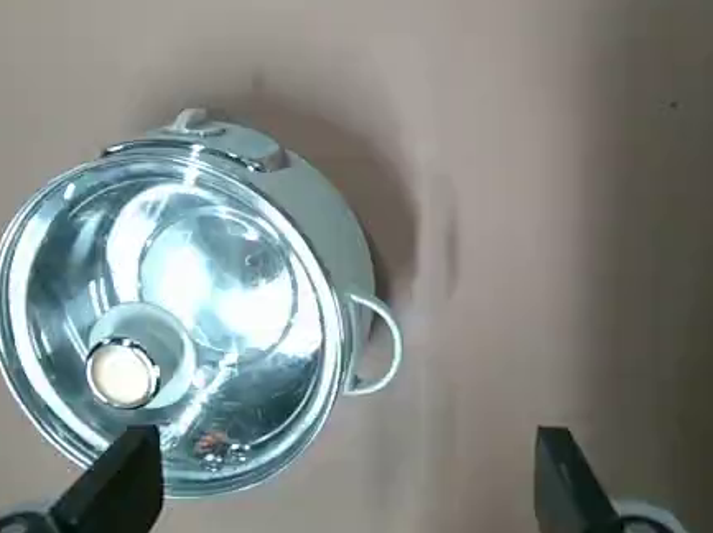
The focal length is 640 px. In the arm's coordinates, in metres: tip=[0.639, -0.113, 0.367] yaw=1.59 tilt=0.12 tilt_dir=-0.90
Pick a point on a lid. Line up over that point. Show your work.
Lid: at (180, 351)
Where the gripper would land: (429, 200)
Error right in the picture ≈ -0.143 m
Error up in the picture ≈ -0.069 m
Picture right, in the arm's axes = (cos(yaw), sin(yaw)) = (cos(1.59), sin(1.59)) = (-0.019, 1.000)
Picture up, in the arm's axes = (-sin(yaw), cos(yaw)) = (-1.000, -0.019)
Move = error right × picture right + error up × picture up = -0.143 × (-0.019, 1.000) + (-0.069) × (-1.000, -0.019) = (0.072, -0.142) m
New position = tip + move = (0.639, -0.113) + (0.072, -0.142) = (0.711, -0.255) m
Length of the move = √(0.072² + (-0.142)²) = 0.159 m
Lined up already (within 0.02 m)? 0.159 ≥ 0.02, so no
